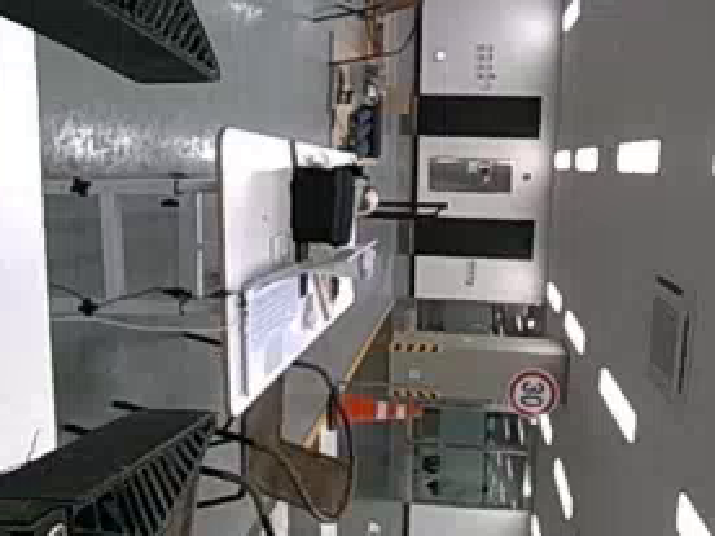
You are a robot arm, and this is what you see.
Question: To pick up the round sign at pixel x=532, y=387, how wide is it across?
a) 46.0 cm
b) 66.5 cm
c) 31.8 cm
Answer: a

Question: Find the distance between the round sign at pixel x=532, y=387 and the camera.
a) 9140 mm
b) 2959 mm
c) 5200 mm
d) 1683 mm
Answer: c

